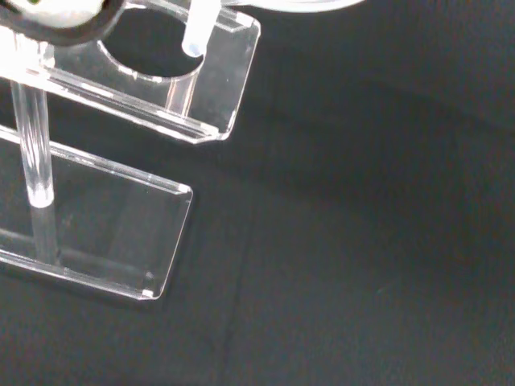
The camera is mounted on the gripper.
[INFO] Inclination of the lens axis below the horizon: 55°
